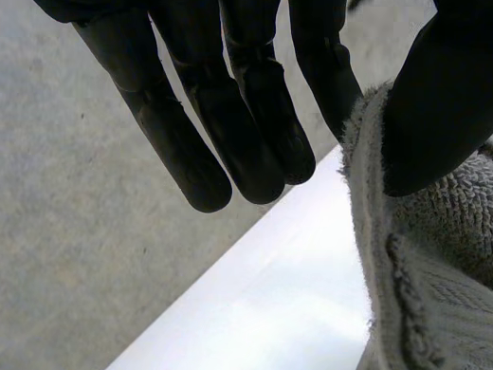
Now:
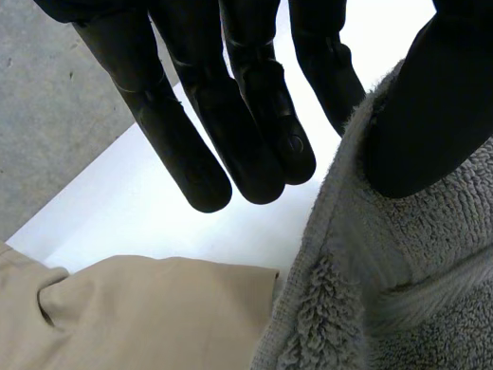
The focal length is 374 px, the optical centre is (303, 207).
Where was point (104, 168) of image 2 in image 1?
[164, 329]
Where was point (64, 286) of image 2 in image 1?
out of view
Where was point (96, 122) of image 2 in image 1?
[160, 287]
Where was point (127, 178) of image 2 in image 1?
[184, 342]
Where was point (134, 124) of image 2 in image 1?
[191, 287]
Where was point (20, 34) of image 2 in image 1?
[112, 224]
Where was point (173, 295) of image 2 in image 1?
out of view
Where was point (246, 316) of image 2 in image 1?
out of view
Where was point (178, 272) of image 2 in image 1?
out of view
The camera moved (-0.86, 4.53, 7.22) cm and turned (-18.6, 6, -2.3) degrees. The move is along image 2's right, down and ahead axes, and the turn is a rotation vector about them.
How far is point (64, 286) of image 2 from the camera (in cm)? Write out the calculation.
In image 1: out of view, so can't triangulate
Depth by eye ≈ 24.3 cm
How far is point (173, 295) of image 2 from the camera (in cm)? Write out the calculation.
In image 1: out of view, so can't triangulate
Depth by eye ≈ 21.5 cm
